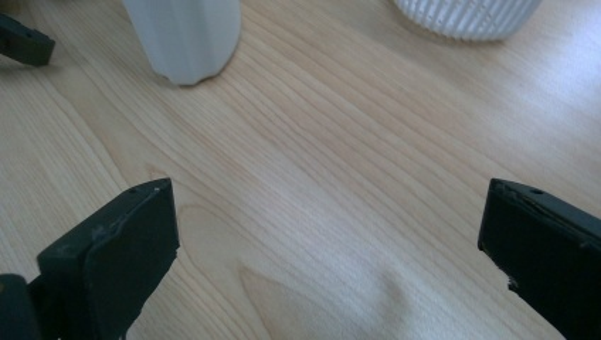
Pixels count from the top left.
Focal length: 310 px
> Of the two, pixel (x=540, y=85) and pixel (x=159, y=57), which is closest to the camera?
pixel (x=159, y=57)
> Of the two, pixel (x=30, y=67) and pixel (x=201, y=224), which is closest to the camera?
pixel (x=201, y=224)
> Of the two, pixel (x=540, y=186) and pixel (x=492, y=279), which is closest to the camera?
pixel (x=492, y=279)
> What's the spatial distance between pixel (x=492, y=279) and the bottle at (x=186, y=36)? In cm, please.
18.8
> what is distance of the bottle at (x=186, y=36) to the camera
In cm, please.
16.1
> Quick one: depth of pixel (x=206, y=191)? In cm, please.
15.2
